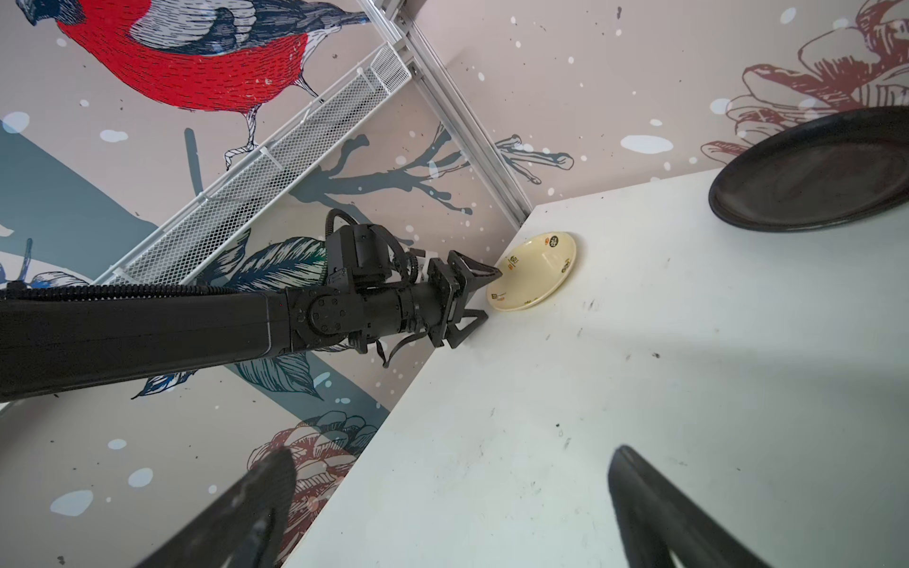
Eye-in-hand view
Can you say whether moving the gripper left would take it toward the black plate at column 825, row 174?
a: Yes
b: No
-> b: No
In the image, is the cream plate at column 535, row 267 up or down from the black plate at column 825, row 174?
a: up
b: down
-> b: down
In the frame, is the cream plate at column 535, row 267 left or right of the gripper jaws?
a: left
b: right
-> b: right
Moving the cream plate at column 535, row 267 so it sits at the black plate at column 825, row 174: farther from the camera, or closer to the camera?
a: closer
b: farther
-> a: closer
